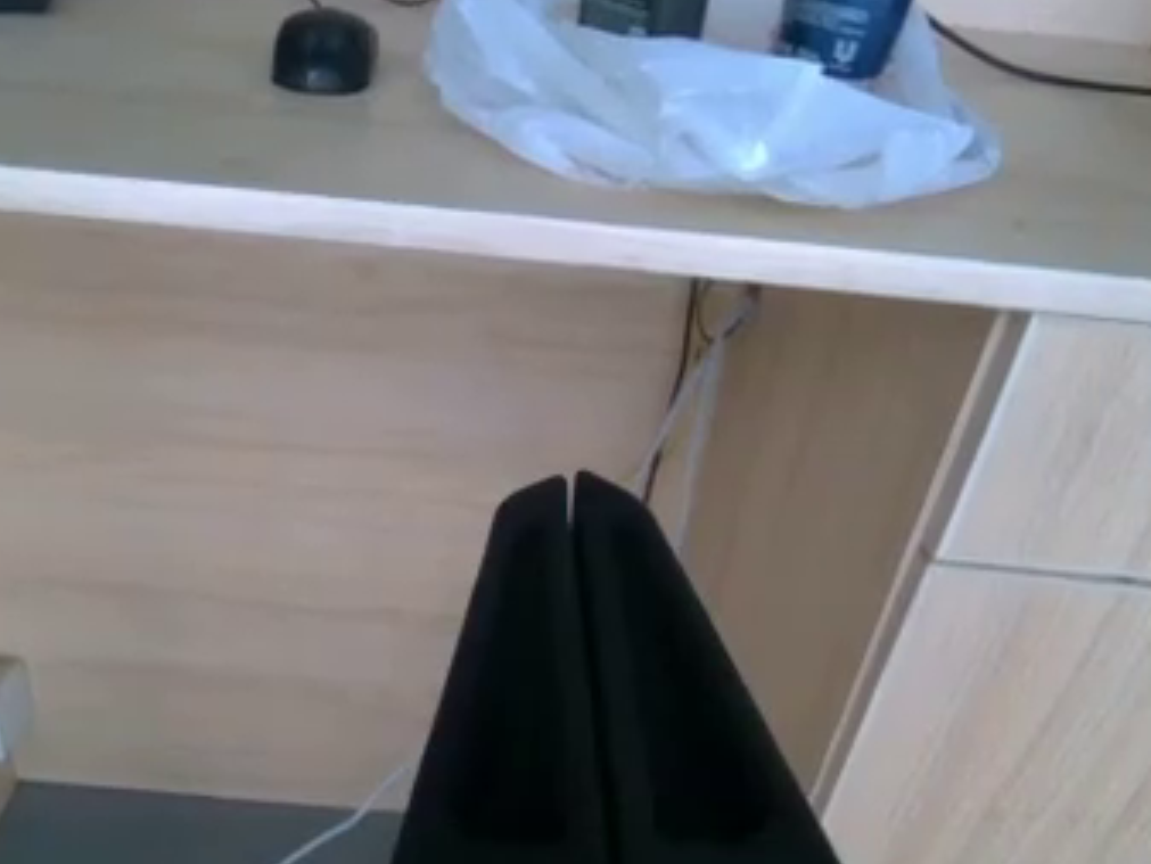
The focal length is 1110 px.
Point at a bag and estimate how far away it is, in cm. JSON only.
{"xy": [633, 110], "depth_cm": 40.9}
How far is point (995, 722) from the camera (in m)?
0.547
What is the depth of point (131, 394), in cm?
94.0
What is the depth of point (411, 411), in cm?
94.2
